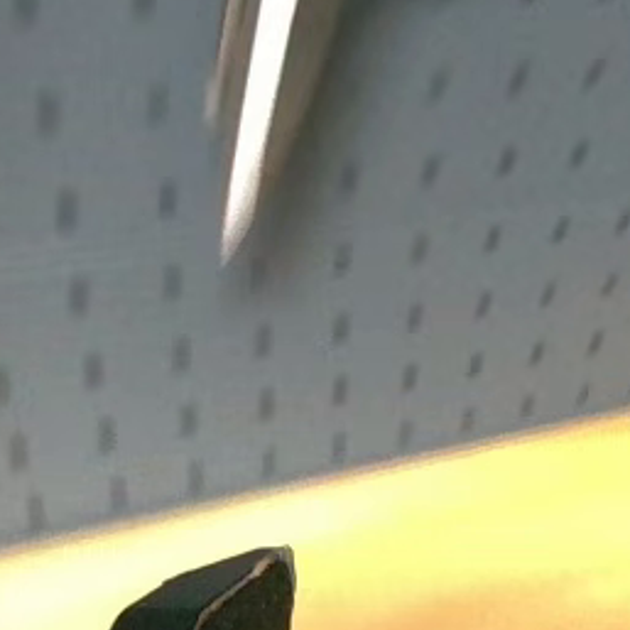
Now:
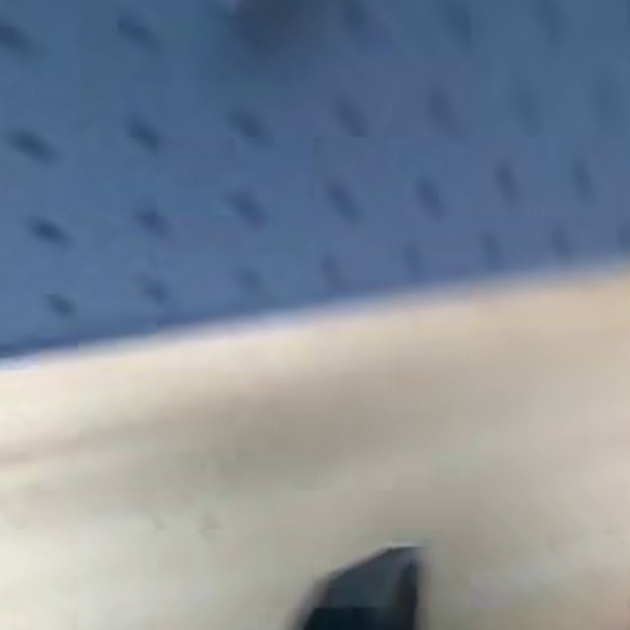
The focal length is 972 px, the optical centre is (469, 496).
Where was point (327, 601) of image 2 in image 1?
on the gripper
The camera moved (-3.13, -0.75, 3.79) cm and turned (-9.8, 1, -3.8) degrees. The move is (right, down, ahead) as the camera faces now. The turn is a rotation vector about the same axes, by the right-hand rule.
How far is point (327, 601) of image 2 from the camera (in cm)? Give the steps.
Match in image 1: it moves with the camera, so can't triangulate
Depth by eye ≈ 9.0 cm
